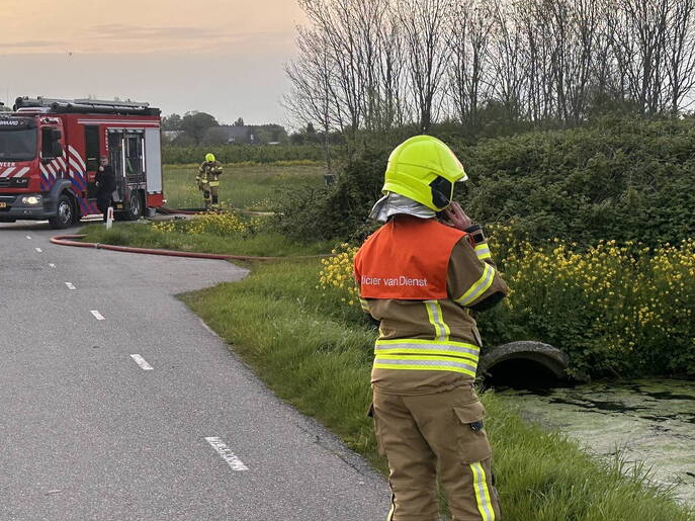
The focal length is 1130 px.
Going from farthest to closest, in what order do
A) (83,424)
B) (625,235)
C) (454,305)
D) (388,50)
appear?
(388,50), (625,235), (83,424), (454,305)

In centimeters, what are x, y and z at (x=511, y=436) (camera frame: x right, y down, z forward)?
(108, 116, 746)

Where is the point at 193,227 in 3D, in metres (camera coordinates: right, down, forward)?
(-3.53, -0.77, 25.99)

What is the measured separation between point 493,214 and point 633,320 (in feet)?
12.8

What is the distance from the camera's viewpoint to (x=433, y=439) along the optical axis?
14.6 feet

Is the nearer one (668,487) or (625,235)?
(668,487)

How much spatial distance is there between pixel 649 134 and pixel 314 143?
29.3 m

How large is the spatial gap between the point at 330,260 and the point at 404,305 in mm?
12008

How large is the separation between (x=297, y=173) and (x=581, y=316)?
50311 millimetres

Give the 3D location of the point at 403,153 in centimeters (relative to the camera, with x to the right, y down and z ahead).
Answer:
(22, -43, 456)

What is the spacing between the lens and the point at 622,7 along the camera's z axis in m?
40.3

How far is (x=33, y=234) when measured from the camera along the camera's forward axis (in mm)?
27555

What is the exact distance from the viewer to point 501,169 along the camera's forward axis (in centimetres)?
1741

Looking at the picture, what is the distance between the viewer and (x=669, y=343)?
12.3m

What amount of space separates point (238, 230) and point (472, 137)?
221 inches

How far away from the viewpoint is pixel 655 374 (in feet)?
40.6

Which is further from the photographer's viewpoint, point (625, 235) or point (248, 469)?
point (625, 235)

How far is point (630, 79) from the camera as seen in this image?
40111 mm

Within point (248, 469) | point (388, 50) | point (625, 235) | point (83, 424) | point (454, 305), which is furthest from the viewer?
point (388, 50)

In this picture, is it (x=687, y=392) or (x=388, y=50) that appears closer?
(x=687, y=392)

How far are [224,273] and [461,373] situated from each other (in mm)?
14408

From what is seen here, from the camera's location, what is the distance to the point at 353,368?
949 cm

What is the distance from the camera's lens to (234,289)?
15.3 metres
